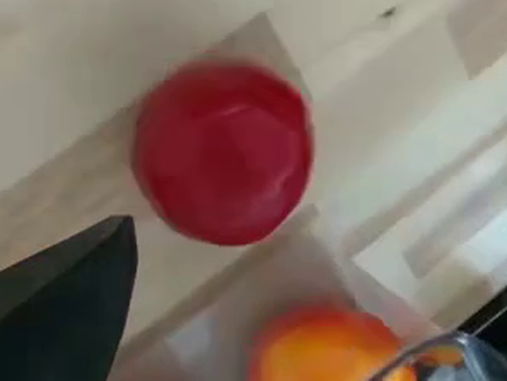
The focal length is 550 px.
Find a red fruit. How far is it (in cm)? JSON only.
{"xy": [222, 144], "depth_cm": 17.7}
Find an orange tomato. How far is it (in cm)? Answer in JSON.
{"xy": [328, 344], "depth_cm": 23.6}
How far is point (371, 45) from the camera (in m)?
0.245
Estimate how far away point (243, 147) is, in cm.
17.8
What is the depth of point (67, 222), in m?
0.222
